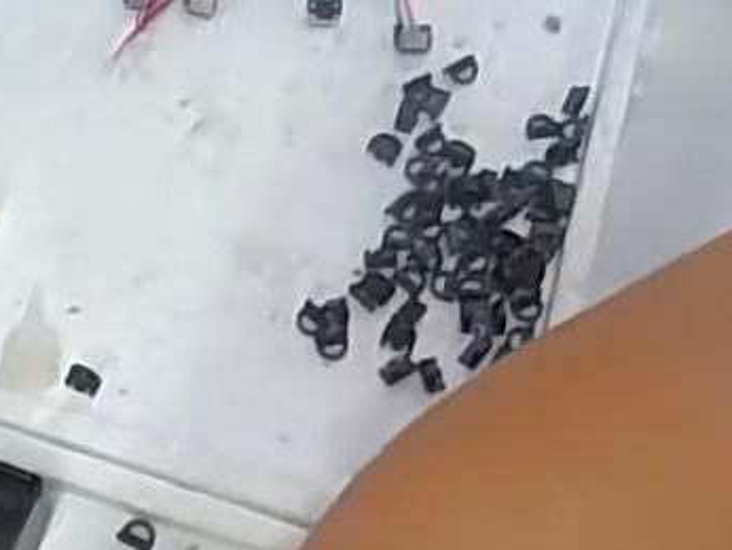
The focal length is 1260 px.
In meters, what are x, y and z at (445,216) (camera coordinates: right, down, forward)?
(0.024, -0.018, 0.397)

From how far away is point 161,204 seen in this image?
40.0cm

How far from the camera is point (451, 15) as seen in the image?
427 millimetres

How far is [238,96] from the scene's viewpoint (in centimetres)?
41.5

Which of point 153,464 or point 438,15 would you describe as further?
point 438,15

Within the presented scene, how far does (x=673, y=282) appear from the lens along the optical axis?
0.908 ft

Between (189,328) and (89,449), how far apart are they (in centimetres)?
4.8

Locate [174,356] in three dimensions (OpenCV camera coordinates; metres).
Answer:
(-0.058, 0.025, 0.381)

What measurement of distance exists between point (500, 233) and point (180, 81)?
0.381 ft

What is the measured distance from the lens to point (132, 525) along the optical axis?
360mm

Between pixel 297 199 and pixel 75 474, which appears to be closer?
pixel 75 474

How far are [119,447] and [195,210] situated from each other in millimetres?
81

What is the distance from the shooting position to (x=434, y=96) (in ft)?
1.357

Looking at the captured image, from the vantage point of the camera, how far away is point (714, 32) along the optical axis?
0.451m

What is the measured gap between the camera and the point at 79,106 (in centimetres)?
40.8

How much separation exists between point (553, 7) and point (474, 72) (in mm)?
38

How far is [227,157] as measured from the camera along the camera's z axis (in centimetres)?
40.7

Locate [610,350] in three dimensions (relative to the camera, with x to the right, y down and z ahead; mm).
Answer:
(51, 15, 275)

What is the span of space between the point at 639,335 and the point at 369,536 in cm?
7.1

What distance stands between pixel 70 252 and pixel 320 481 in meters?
0.106

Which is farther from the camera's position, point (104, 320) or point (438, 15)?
point (438, 15)
